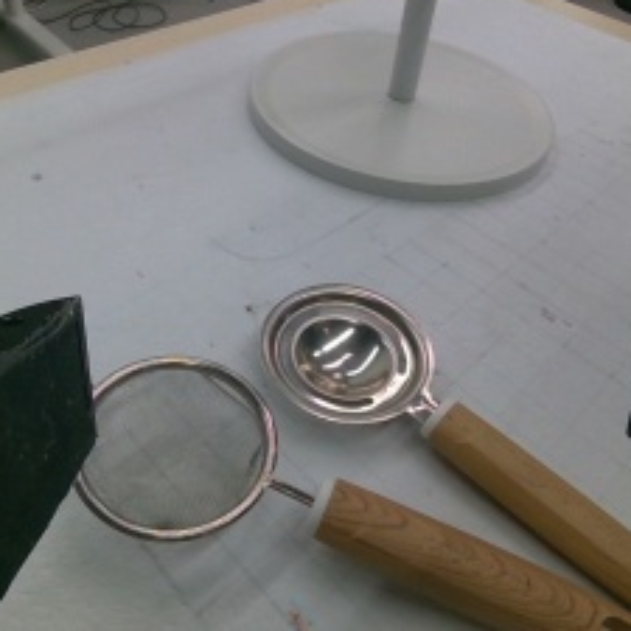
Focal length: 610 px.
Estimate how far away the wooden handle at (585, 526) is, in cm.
20.7
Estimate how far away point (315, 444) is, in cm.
23.8
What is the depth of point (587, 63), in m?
0.51
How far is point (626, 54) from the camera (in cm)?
53.3
